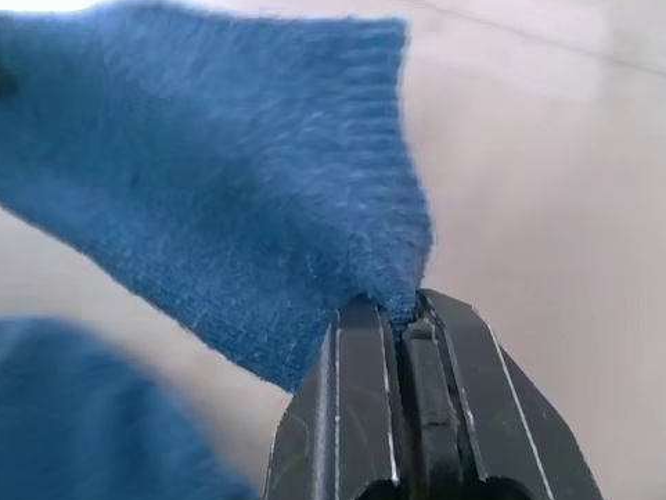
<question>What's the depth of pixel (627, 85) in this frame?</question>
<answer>roughly 231 millimetres</answer>
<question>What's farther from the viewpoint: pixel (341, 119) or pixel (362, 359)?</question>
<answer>pixel (341, 119)</answer>
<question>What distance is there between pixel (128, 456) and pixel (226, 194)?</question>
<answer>roughly 106 millimetres</answer>
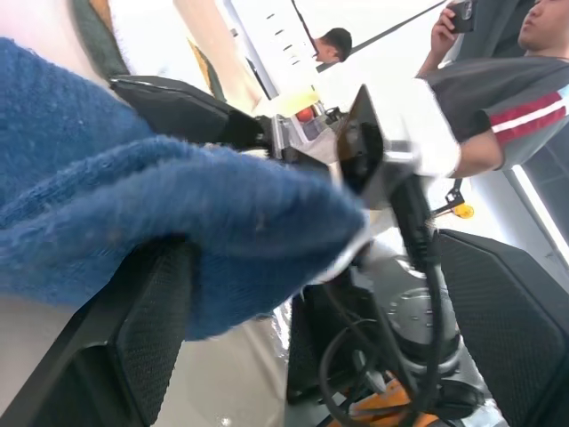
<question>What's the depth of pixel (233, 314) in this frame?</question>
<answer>roughly 109 millimetres</answer>
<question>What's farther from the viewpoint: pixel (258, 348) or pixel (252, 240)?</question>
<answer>pixel (258, 348)</answer>
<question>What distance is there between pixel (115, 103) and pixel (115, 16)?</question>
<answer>roughly 91 millimetres</answer>
